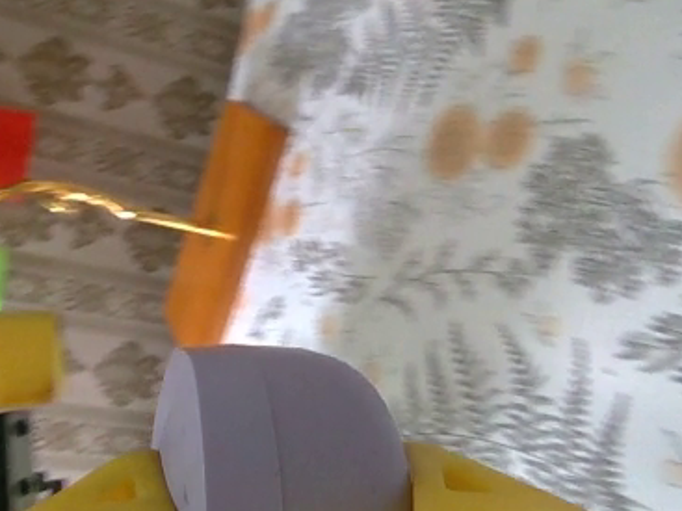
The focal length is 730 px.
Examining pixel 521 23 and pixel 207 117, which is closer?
pixel 521 23

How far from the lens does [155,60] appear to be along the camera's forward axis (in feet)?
2.391

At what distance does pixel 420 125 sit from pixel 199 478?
0.347m

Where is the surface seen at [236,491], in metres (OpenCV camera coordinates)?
(-0.010, 0.023, 0.071)

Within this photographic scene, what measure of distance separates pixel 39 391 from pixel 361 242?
27.4 cm

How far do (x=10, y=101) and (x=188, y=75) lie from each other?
183 millimetres

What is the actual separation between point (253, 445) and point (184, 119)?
0.711m

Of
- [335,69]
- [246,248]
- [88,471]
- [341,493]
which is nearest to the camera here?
[341,493]

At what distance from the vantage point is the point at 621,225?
27.8 cm

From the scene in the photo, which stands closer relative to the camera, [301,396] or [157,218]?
[301,396]

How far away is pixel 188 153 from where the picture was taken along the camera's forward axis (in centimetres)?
75.5

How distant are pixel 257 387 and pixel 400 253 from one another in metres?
0.320

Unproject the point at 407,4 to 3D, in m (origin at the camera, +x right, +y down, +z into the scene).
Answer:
(0.040, -0.151, 0.435)

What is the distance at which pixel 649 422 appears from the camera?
0.837 ft

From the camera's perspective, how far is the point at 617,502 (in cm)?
26.0

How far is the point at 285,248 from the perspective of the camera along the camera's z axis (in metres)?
0.521

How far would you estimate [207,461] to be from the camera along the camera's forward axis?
0.072 m

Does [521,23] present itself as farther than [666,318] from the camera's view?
Yes

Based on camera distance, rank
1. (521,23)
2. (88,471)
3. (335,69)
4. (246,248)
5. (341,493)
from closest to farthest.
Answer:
(341,493)
(521,23)
(335,69)
(246,248)
(88,471)

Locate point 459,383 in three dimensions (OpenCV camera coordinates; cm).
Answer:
(5.3, 5.8, 33.9)

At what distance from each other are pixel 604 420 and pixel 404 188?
0.576 feet

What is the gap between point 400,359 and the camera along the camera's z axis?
381 mm

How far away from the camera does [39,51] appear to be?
2.208 feet
